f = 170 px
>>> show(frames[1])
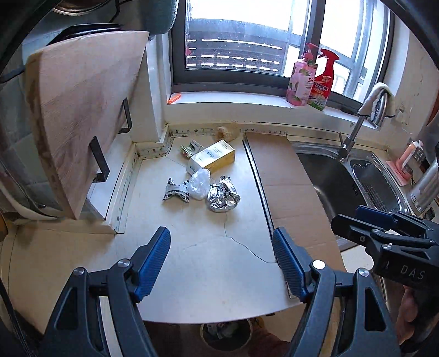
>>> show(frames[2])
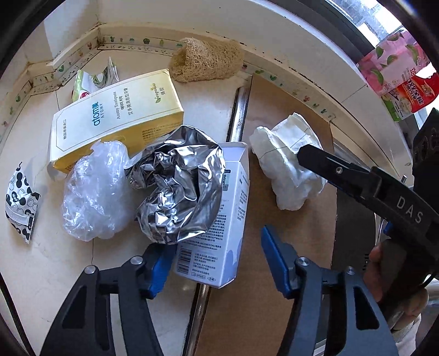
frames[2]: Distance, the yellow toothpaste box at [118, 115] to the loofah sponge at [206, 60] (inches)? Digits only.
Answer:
4.3
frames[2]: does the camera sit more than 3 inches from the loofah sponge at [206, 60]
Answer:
yes
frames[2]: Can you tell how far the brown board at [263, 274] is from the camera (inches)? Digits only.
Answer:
5.4
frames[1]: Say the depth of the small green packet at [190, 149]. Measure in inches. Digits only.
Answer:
19.8
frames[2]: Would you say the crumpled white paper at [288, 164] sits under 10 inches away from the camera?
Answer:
yes
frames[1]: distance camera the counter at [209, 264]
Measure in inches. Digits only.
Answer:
11.5
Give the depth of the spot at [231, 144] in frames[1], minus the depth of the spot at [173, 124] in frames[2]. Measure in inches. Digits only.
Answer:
16.3
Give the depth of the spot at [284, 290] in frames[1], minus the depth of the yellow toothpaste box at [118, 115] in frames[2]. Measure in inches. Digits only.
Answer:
6.2
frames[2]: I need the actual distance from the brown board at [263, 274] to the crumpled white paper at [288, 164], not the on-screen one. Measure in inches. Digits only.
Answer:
3.9
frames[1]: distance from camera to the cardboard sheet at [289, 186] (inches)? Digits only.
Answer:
16.6
